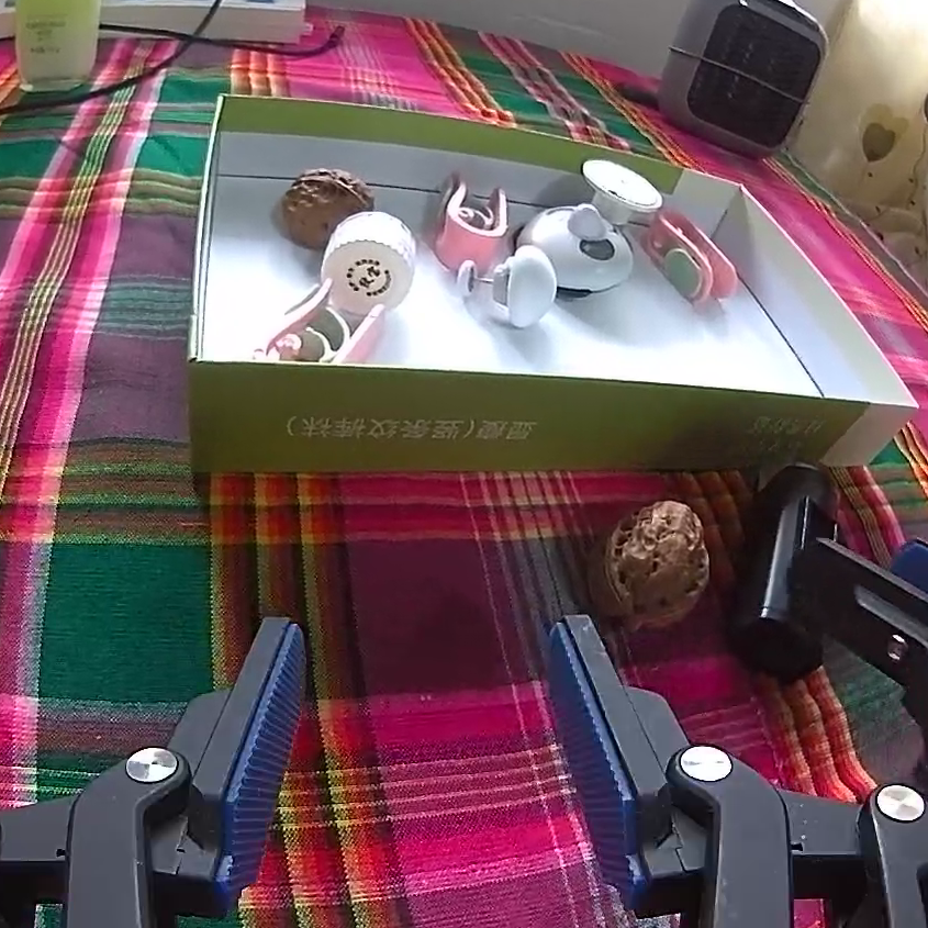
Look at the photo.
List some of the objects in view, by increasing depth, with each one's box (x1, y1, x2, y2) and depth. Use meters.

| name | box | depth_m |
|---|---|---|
| pink plastic clip | [256, 281, 385, 364] | 0.171 |
| pink plastic clip | [434, 176, 508, 276] | 0.217 |
| green cardboard box | [189, 97, 916, 471] | 0.219 |
| pink plastic clip | [641, 206, 739, 304] | 0.254 |

